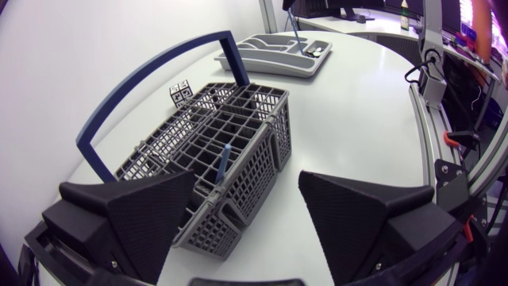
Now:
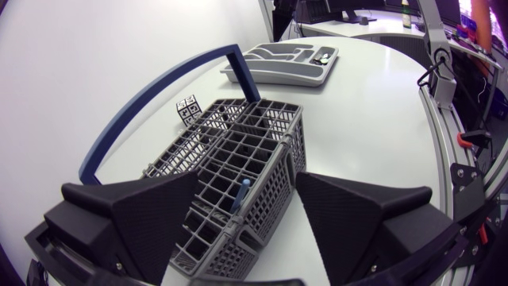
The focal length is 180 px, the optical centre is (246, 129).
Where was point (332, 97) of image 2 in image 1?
[322, 89]
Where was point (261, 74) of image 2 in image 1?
[253, 63]
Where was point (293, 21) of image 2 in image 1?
[290, 15]
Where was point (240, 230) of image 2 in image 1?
[223, 202]
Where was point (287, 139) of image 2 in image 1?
[271, 119]
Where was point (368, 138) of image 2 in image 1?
[354, 129]
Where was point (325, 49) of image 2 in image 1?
[318, 43]
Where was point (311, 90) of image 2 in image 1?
[301, 81]
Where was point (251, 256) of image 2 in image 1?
[234, 233]
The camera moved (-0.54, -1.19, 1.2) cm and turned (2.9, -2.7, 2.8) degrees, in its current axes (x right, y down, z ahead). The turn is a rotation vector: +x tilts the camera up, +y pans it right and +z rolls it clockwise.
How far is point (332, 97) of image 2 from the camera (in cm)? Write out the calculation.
In image 1: (322, 89)
Lens distortion: too large to triangulate
Depth by eye ≈ 40.0 cm
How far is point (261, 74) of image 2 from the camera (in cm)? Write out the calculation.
In image 1: (253, 63)
Lens distortion: small
Corrected for the turn = (253, 63) rotated by (-2.9, 2.7, -2.8) degrees = (258, 73)
Parallax in x = 258 - 261 = -3 px, too small to triangulate
Depth by eye ≈ 51.0 cm
